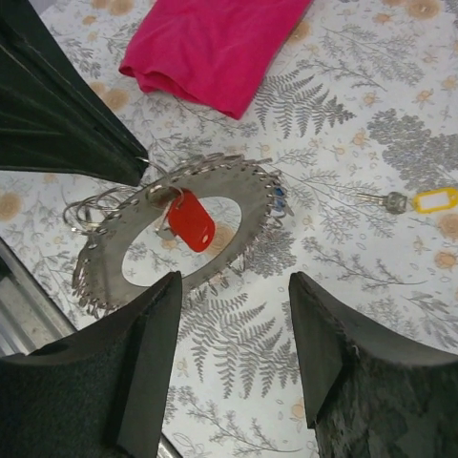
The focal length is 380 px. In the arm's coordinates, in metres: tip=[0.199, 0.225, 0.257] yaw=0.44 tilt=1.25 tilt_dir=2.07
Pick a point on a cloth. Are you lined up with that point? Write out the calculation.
Cloth: at (203, 52)
Where the gripper would land if lowered straight down: (280, 340)
Offset right in the picture ~ -0.084 m
Offset up in the picture ~ 0.360 m
Picture right, in the arm's axes = (cos(yaw), sin(yaw)) = (cos(0.44), sin(0.44)) = (0.905, 0.426)
Picture up, in the arm's axes = (-sin(yaw), cos(yaw)) = (-0.426, 0.905)
Move = offset right * picture right + offset up * picture up = -0.084 * (0.905, 0.426) + 0.360 * (-0.426, 0.905) = (-0.229, 0.290) m
Goal = tip + move = (0.199, 0.225) + (-0.229, 0.290) = (-0.030, 0.515) m
Distance to move = sqrt((-0.229)**2 + 0.290**2) = 0.370 m
Lined up (within 0.02 m)? 0.370 >= 0.02, so no
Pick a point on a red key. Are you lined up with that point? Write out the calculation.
Red key: at (191, 223)
Where the gripper would land if lowered straight down: (280, 340)
Offset right in the picture ~ -0.030 m
Offset up in the picture ~ 0.041 m
Picture right, in the arm's axes = (cos(yaw), sin(yaw)) = (cos(0.44), sin(0.44)) = (0.905, 0.426)
Picture up, in the arm's axes = (-sin(yaw), cos(yaw)) = (-0.426, 0.905)
Move = offset right * picture right + offset up * picture up = -0.030 * (0.905, 0.426) + 0.041 * (-0.426, 0.905) = (-0.045, 0.024) m
Goal = tip + move = (0.199, 0.225) + (-0.045, 0.024) = (0.154, 0.249) m
Distance to move = sqrt((-0.045)**2 + 0.024**2) = 0.051 m
Lined up (within 0.02 m)? 0.051 >= 0.02, so no
